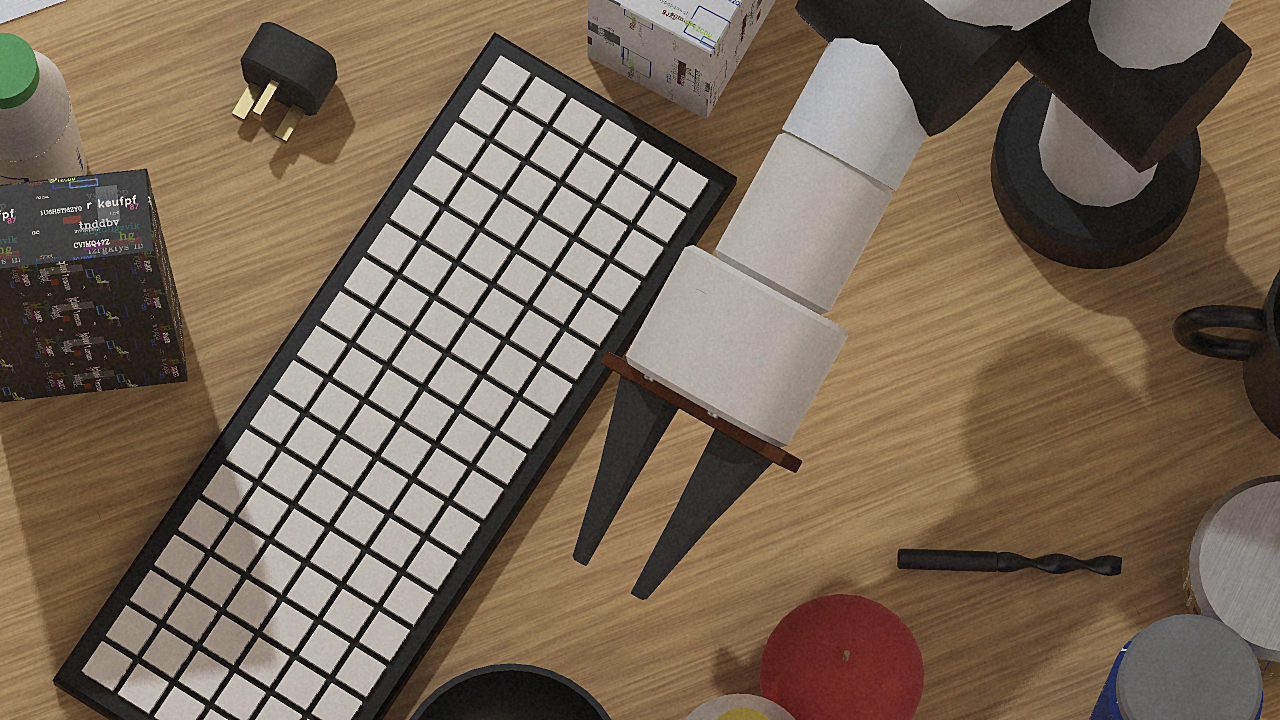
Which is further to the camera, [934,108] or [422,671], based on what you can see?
[422,671]

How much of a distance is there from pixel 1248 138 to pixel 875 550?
26.0 centimetres

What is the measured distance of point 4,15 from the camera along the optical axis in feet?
10.489

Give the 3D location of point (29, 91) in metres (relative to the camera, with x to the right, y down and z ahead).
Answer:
(-0.261, -0.115, 2.167)

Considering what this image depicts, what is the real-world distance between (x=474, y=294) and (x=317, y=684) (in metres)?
0.191

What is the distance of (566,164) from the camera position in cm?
228.0

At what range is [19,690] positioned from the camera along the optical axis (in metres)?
2.224

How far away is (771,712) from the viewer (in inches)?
83.64

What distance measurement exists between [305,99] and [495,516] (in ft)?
0.690

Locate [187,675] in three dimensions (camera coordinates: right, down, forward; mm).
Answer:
(-198, 138, 2209)

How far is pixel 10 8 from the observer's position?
3199 mm

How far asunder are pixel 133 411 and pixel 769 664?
0.312m

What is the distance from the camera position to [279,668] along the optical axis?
221.1 centimetres

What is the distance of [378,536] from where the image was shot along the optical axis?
2.229m

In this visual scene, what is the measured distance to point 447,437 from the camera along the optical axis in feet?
7.356
